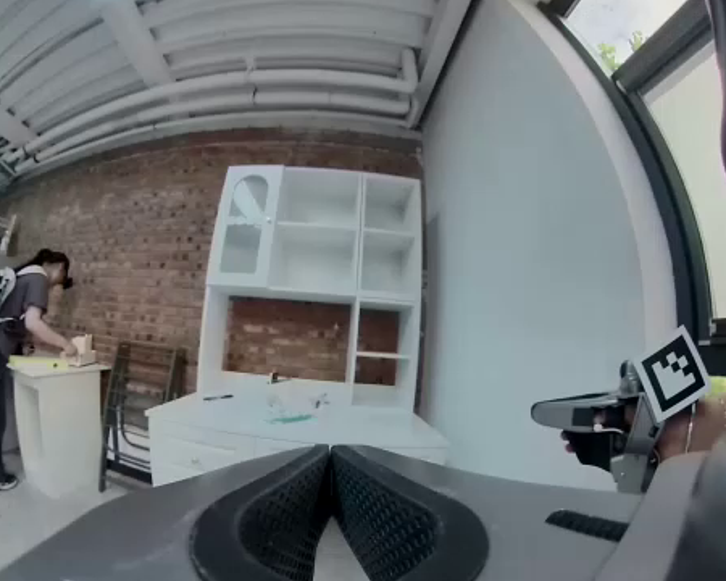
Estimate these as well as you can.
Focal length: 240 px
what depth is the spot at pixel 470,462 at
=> It's 83 centimeters away.
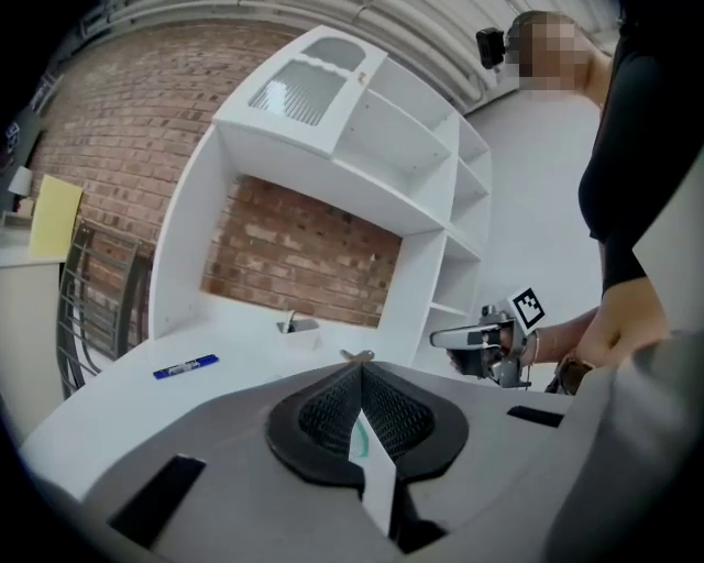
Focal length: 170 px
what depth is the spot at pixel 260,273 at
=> It's 58 centimeters away.
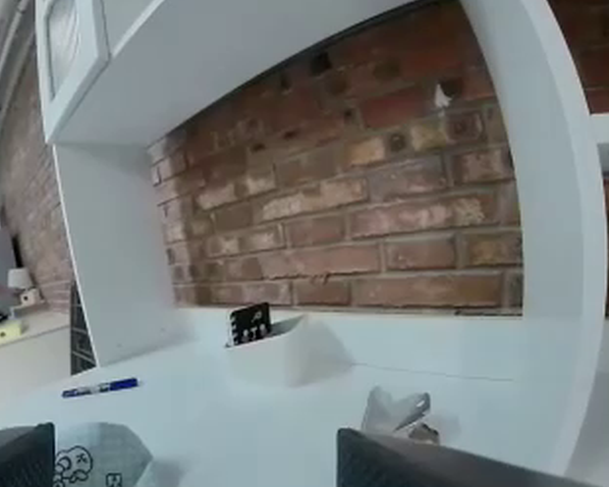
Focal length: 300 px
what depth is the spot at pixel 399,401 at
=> It's 30 centimeters away.
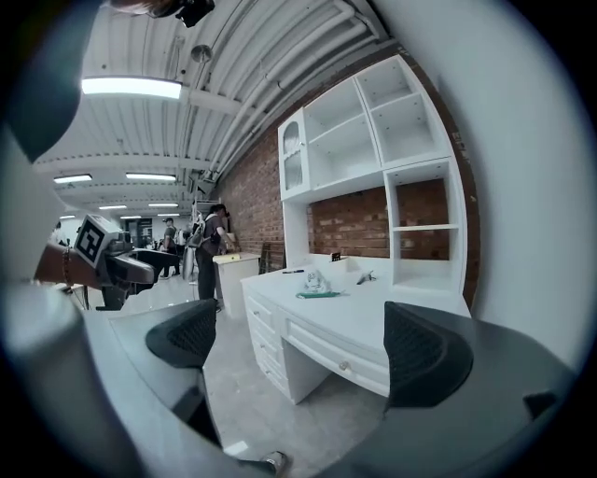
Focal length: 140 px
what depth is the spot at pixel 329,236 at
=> It's 112 centimeters away.
